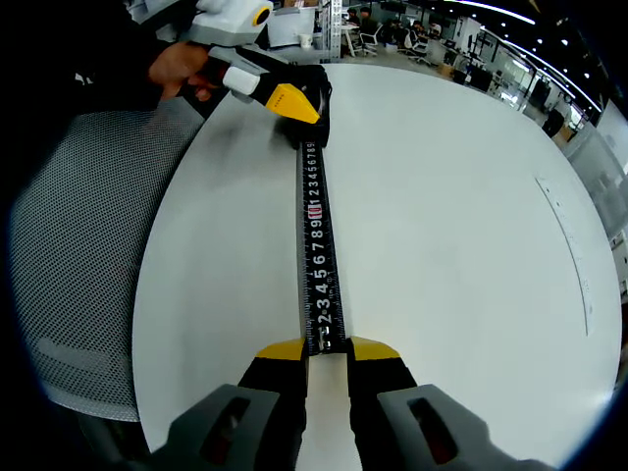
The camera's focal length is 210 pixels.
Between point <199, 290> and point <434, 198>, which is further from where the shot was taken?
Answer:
point <434, 198>
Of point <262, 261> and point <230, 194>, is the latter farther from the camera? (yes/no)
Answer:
Yes
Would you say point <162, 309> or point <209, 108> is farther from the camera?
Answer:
point <209, 108>
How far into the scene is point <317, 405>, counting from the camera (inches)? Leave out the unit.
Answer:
4.2
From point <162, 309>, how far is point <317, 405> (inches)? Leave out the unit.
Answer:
5.8
